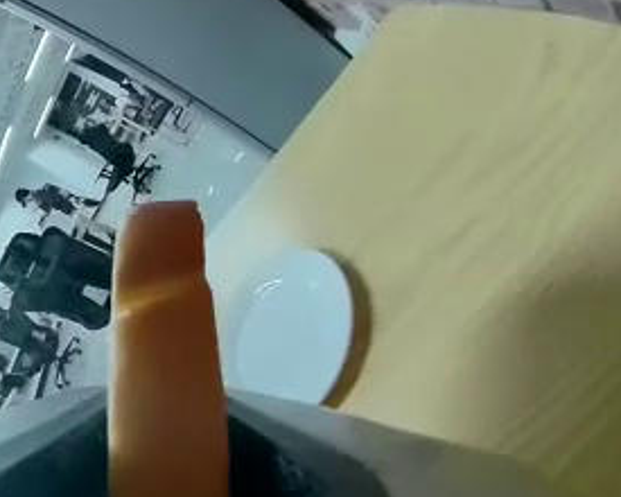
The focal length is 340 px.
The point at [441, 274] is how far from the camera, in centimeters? About 22.5 centimeters
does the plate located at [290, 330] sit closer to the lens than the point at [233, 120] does Yes
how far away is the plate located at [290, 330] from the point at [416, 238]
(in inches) About 4.5 inches
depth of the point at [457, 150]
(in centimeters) About 25.3 centimeters
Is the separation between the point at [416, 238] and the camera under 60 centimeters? Yes
